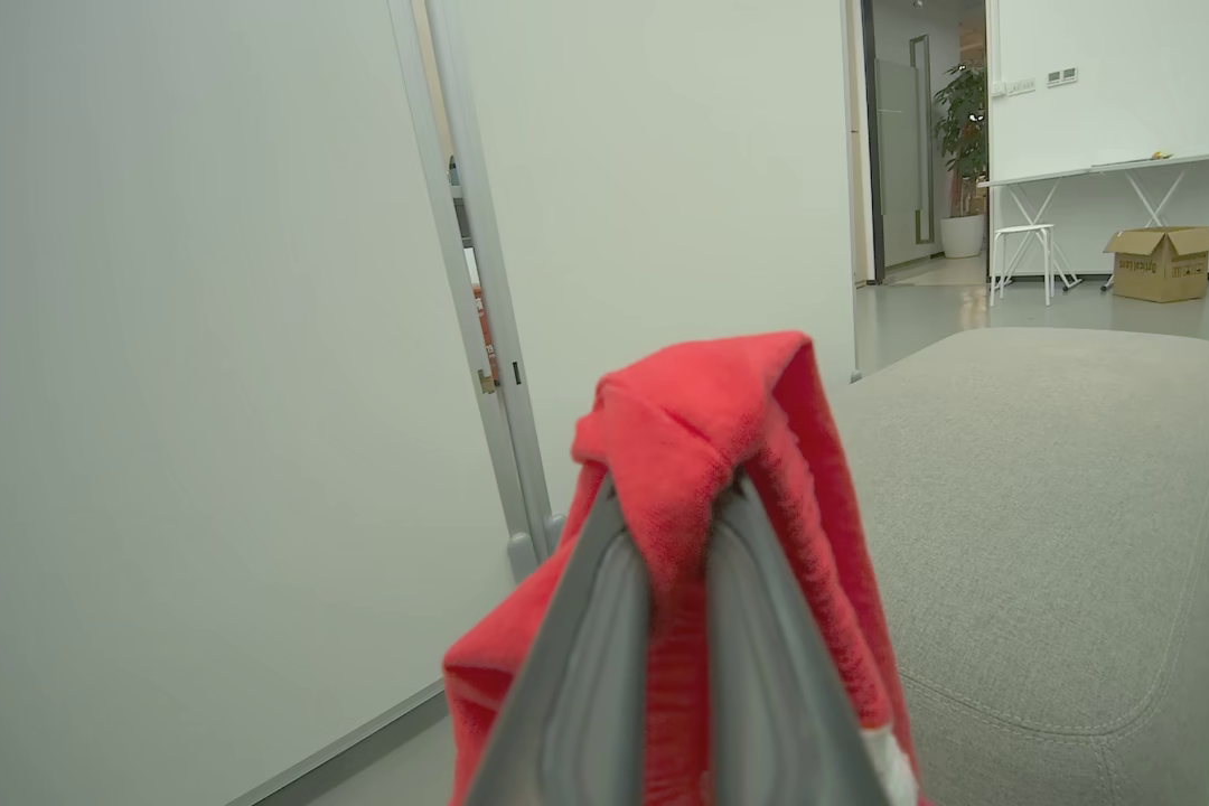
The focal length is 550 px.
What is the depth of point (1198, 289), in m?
2.635
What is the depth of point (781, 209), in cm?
117.1
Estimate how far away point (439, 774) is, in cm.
70.9
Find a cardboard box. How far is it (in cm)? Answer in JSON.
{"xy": [1159, 253], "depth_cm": 260.3}
